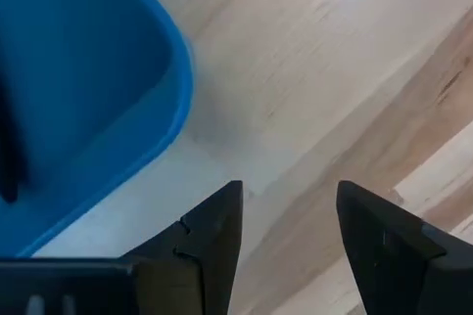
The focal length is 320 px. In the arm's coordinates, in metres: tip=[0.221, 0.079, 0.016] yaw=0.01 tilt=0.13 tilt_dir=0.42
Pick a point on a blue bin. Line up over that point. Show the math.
Blue bin: pixel (91, 57)
Going straight down, the gripper lands at: (280, 162)
Offset right in the image ≈ -0.072 m
Offset up in the image ≈ 0.047 m
Image right, in the arm's axes = (cos(yaw), sin(yaw)) = (cos(0.01), sin(0.01)) = (1.000, 0.010)
Image up, in the arm's axes = (-sin(yaw), cos(yaw)) = (-0.010, 1.000)
Move = offset right · image right + offset up · image up = -0.072 · (1.000, 0.010) + 0.047 · (-0.010, 1.000) = (-0.072, 0.046) m
Target = tip + move = (0.221, 0.079) + (-0.072, 0.046) = (0.149, 0.125) m
Distance to move = √((-0.072)² + 0.046²) = 0.085 m
Lined up before moving (within 0.02 m)? 0.085 ≥ 0.02, so no
